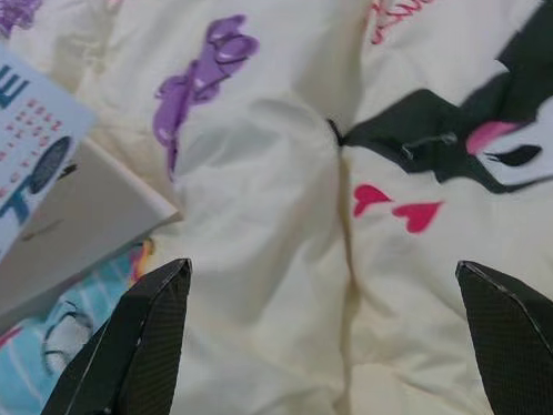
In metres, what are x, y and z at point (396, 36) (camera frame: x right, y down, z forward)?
(0.103, -0.146, 0.388)

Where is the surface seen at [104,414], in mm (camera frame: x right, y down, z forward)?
(-25, 30, 67)

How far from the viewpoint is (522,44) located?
33.5cm

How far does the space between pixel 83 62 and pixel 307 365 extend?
352 mm

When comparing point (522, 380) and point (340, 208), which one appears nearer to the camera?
point (522, 380)

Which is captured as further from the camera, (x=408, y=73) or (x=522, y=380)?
(x=408, y=73)

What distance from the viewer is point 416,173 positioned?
26.5 cm

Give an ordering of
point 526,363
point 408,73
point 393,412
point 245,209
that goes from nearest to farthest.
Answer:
point 526,363 → point 393,412 → point 245,209 → point 408,73

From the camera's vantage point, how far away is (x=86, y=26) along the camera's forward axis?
445 millimetres

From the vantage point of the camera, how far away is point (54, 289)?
24.5 cm

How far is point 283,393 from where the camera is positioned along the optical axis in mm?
190

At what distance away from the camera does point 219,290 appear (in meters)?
0.214

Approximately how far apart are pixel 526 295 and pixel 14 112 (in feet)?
1.022

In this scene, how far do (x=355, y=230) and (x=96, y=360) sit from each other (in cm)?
20.2

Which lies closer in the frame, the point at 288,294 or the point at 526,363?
the point at 526,363

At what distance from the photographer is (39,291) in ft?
0.793

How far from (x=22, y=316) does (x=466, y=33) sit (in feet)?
1.201

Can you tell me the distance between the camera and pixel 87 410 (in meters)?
0.066

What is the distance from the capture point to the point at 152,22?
1.465 feet

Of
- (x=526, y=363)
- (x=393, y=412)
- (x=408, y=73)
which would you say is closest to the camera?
(x=526, y=363)

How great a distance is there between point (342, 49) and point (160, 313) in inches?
11.67

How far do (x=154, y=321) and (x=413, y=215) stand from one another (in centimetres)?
19.1

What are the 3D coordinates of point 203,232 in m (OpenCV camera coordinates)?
(-0.038, 0.013, 0.242)
